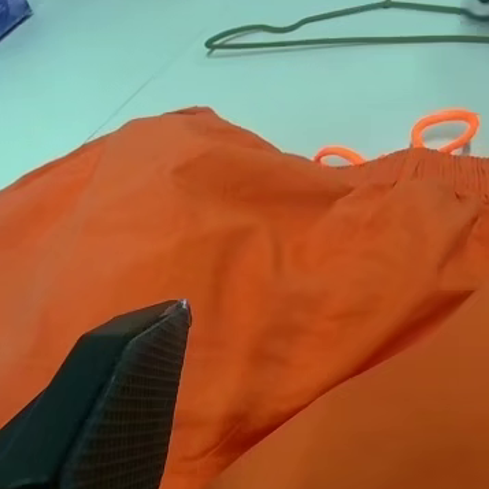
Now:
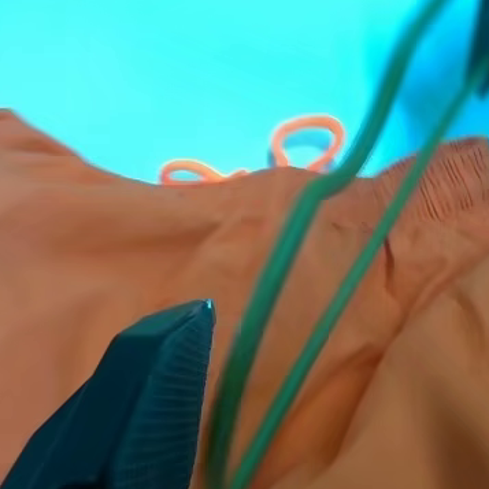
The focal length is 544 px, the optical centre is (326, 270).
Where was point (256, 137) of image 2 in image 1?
[400, 130]
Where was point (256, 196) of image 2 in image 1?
[389, 169]
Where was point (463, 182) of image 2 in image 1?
out of view
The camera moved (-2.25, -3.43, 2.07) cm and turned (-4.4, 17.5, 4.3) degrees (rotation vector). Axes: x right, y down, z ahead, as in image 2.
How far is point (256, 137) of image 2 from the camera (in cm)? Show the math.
In image 1: (400, 130)
Lens distortion: small
With the camera's turn undone = (400, 130) rotated by (4.4, -17.5, -4.3) degrees = (220, 84)
Shift in y = 84 - 137 = -53 px
Pixels from centre = 84 - 270 = -186 px
Depth = (focal length · move down - pixels from centre · move ahead) / shift = (544 · (-3.43) - (-186) · 2.07) / (-53) = (-1865.92 - (-385.02)) / (-53) = -1480.9 / (-53) = 27.9 cm
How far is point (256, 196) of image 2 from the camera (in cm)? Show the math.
In image 1: (389, 169)
Lens distortion: small
With the camera's turn undone = (389, 169) rotated by (4.4, -17.5, -4.3) degrees = (211, 125)
Shift in y = 125 - 196 = -71 px
Pixels from centre = 125 - 270 = -145 px
Depth = (focal length · move down - pixels from centre · move ahead) / shift = (544 · (-3.43) - (-145) · 2.07) / (-71) = (-1865.92 - (-300.15)) / (-71) = -1565.77 / (-71) = 22.1 cm
